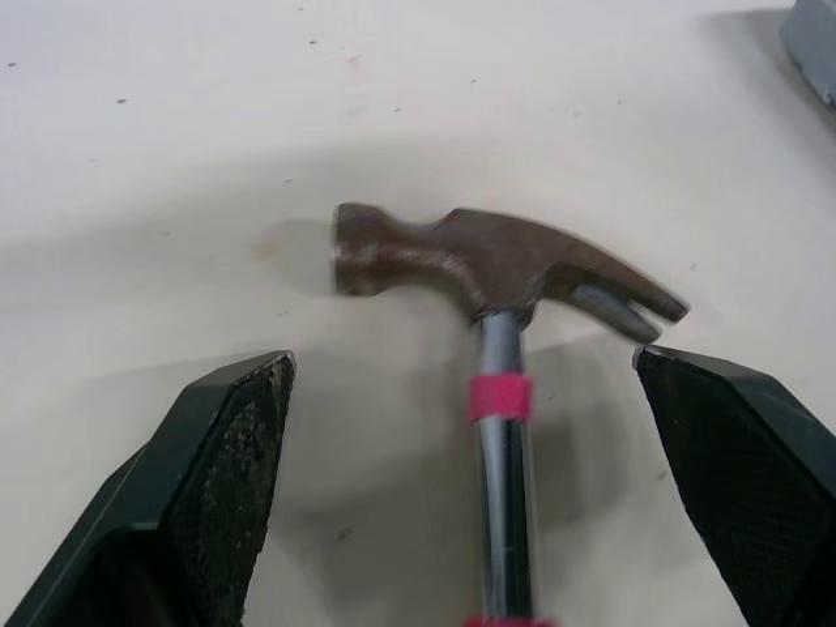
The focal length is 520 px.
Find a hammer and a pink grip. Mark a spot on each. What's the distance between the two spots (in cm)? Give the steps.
Hammer: pixel (498, 261), depth ≈ 10.5 cm
Pink grip: pixel (503, 395), depth ≈ 9.2 cm
Difference in the image plane ≈ 2.5 cm
Depth difference = 10.5 − 9.2 = 1.3 cm
Total distance = √(difference in the image plane² + depth difference²) = √(2.5² + 1.3²) = 2.8 cm
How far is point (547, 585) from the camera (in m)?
0.094
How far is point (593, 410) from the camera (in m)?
0.113
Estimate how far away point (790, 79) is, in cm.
17.0
